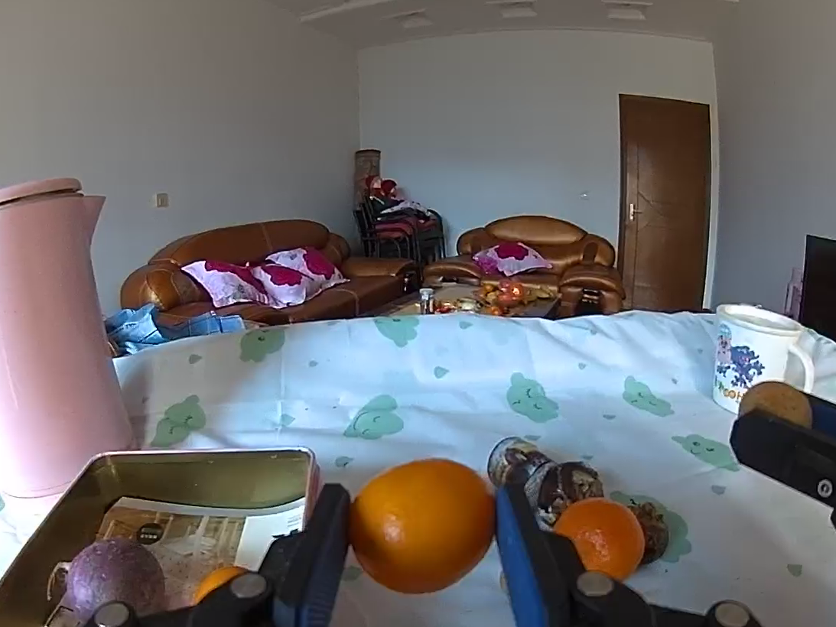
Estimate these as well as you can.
To crop the pink kettle out of this picture while leaving the orange seen at (424, 518) in, which edge, right or left, should the crop come from?
Left
Which of the orange seen at (424, 518) or the pink kettle has the larger y coordinate if y increases downward in the image?
The orange
Which half, top or bottom, does the pink kettle occupy after the frame is given a three-quarter turn anticlockwise?
Top
A shout from the camera bounces off each object. Which of the pink kettle or the orange seen at (424, 518) sends its echo back slower?
The pink kettle
